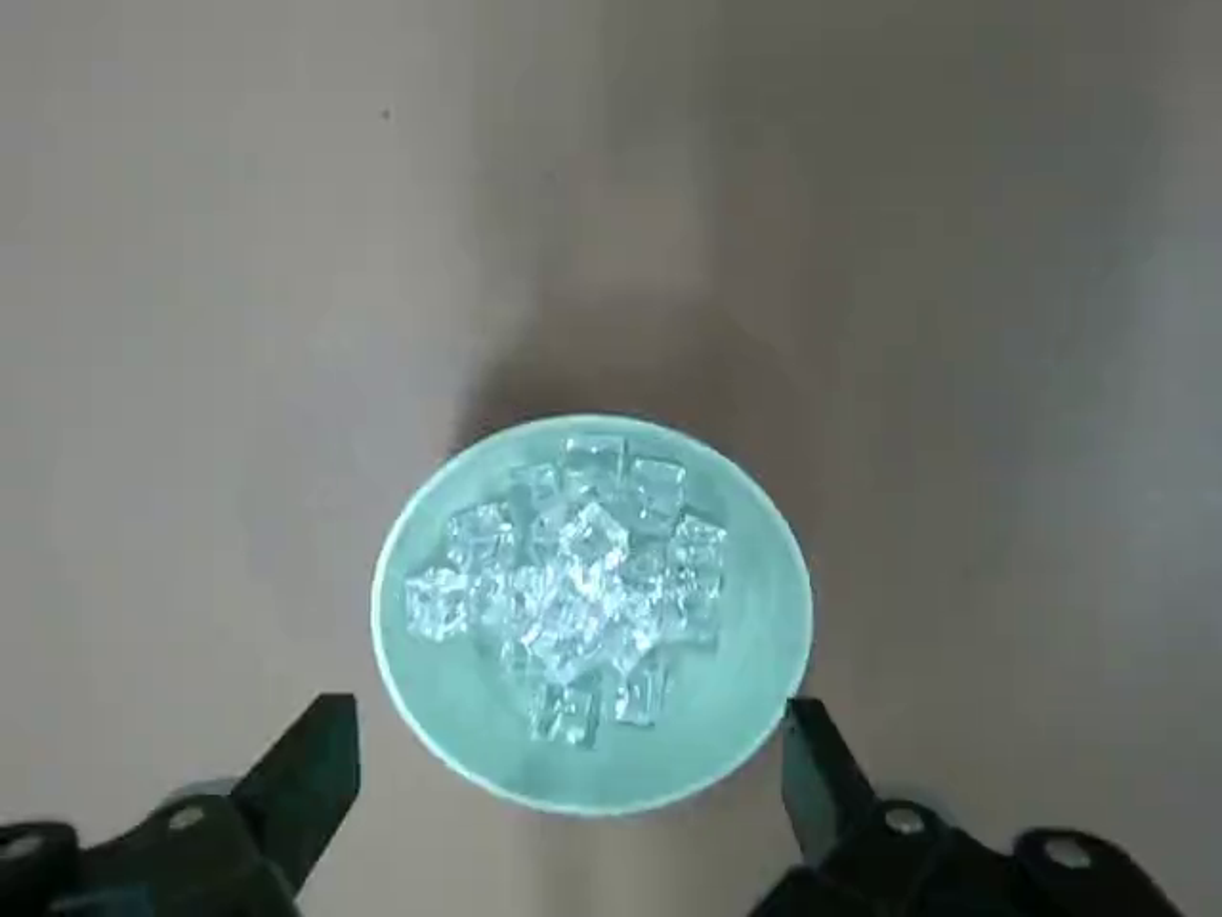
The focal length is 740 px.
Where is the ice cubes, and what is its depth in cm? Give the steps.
Pixel: (583, 591)
Edge pixels: (489, 500), (675, 660)
Size in pixels = √((675 - 489)² + (660 - 500)²) = 245 px
Physical size ≈ 8.7 cm
Distance = focal length · physical size / size in pixels = 740 · 8.7 / 245 = 26.3 cm
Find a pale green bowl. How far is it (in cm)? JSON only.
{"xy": [587, 772], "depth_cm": 26.3}
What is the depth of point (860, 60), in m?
0.23
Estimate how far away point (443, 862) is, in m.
0.31
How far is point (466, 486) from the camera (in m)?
0.24
